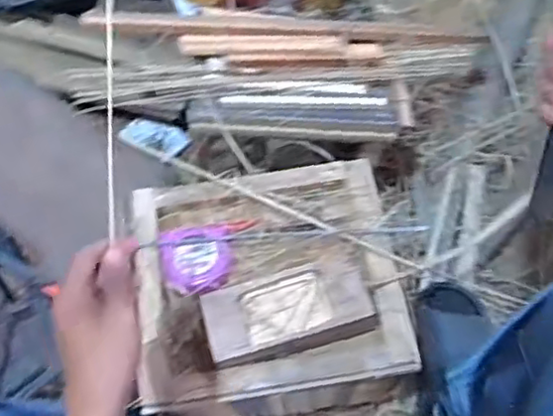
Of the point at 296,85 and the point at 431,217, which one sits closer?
the point at 296,85

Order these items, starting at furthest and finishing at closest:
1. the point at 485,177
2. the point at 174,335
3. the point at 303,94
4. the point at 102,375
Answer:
the point at 485,177, the point at 303,94, the point at 174,335, the point at 102,375

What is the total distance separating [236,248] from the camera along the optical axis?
72.7 centimetres

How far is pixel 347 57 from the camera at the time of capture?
80.2cm

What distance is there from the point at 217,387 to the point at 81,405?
261 millimetres

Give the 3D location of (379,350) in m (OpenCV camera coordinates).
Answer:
(0.109, 0.151, 0.681)

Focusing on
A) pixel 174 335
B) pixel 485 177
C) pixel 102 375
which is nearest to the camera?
pixel 102 375

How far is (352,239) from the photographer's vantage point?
71.2cm

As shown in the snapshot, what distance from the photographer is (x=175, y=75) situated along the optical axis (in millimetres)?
781

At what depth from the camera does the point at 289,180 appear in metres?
0.759

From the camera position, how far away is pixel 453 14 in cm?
100.9

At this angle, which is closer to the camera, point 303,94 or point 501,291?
point 303,94

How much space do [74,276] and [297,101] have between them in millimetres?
400

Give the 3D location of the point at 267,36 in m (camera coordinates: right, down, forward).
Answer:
(-0.012, -0.217, 0.808)

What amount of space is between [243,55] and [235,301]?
12.33 inches

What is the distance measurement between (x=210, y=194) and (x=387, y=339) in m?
0.258

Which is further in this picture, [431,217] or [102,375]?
[431,217]

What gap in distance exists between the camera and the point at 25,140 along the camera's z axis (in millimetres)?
845

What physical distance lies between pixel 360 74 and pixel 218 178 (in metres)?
0.227

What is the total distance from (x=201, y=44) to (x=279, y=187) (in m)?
0.207

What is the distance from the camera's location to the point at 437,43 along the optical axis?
0.847m

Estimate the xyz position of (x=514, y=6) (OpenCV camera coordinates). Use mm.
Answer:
(396, -334, 1061)

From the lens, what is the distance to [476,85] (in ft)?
3.269
